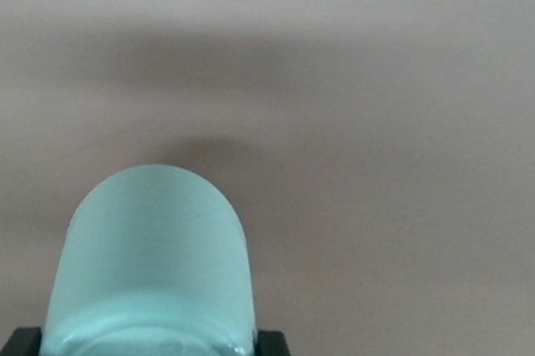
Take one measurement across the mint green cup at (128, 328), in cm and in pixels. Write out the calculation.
Physical size ~ 5.3 cm
Edges: (43, 328), (254, 328)
Apparent size = 254 - 43 = 211 px
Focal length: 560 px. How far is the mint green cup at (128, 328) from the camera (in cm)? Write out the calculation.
Depth = focal length * physical size / apparent size = 560 * 5.3 / 211 = 14.1 cm
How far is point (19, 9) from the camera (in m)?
0.293
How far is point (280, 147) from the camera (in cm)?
31.2
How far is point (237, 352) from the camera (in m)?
0.134
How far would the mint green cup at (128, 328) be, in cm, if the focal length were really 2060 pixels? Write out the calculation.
Depth = focal length * physical size / apparent size = 2060 * 5.3 / 211 = 51.7 cm
